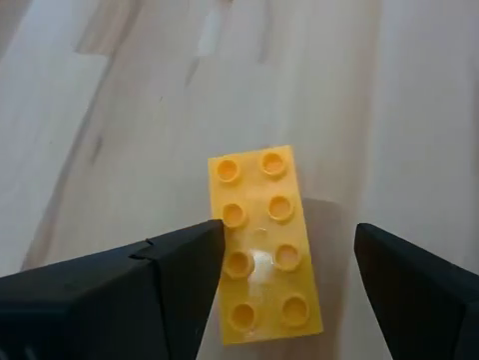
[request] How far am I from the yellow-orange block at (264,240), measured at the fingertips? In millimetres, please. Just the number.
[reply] 9
